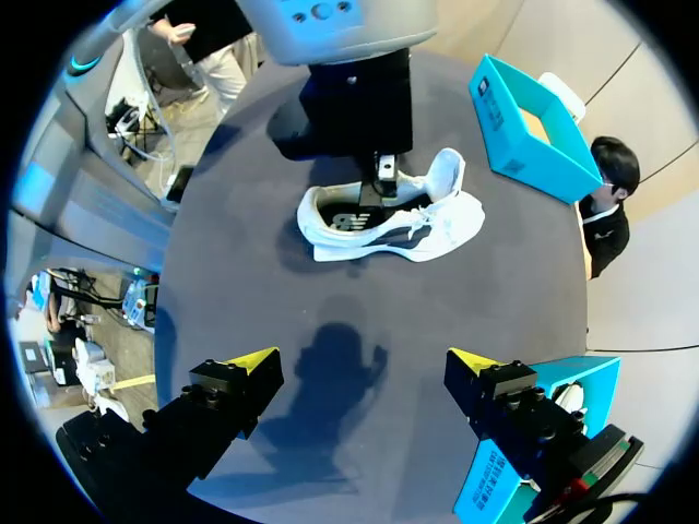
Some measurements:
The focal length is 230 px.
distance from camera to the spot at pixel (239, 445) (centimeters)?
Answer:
Approximately 27 centimeters.
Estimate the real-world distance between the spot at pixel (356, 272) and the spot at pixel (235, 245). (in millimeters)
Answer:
210 millimeters
